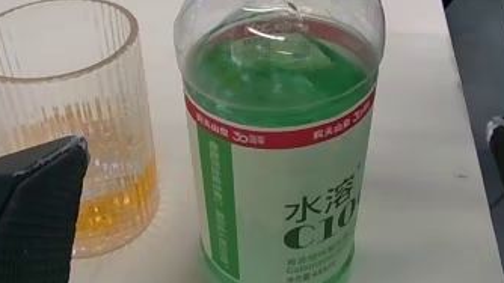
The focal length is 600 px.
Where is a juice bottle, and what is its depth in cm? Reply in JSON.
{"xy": [261, 59], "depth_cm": 16.9}
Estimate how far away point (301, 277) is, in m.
0.219
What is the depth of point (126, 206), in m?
0.264
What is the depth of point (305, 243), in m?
0.208
